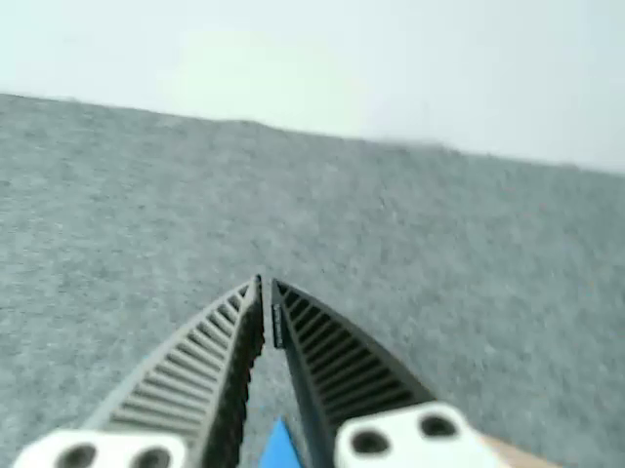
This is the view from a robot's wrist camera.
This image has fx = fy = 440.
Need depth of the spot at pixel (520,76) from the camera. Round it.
I'd say 0.34 m.
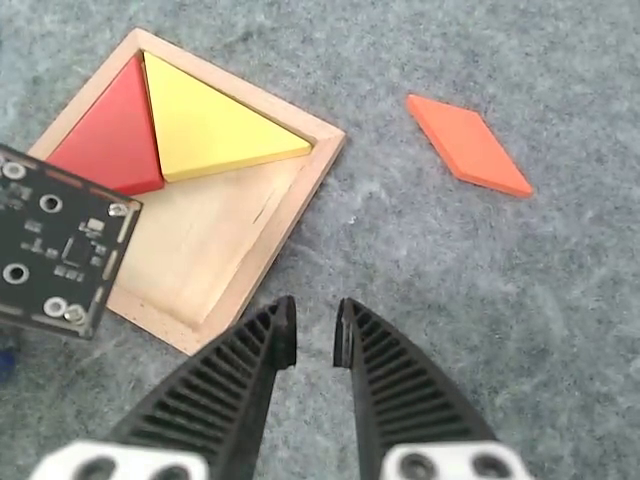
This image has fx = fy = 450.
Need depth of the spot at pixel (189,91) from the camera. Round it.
I'd say 0.22 m.
